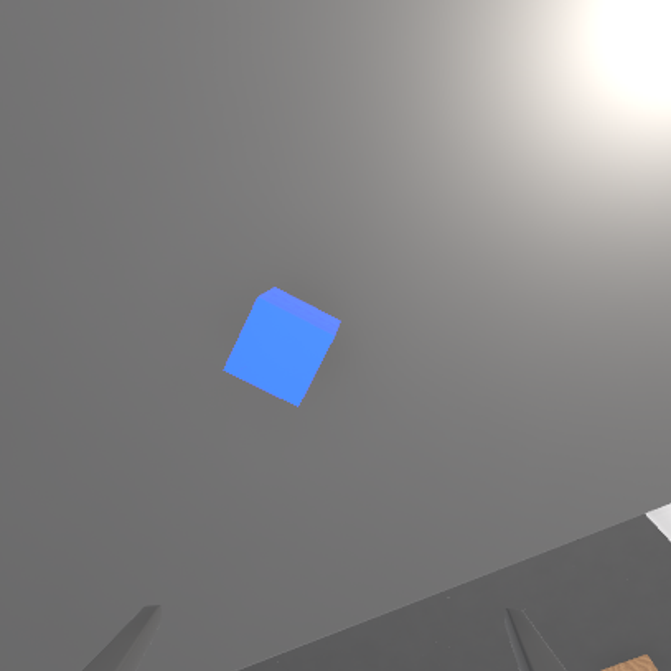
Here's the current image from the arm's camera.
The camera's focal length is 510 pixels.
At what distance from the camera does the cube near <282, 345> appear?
166 millimeters.
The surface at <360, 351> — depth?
192 millimeters.
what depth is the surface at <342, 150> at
178 millimeters.
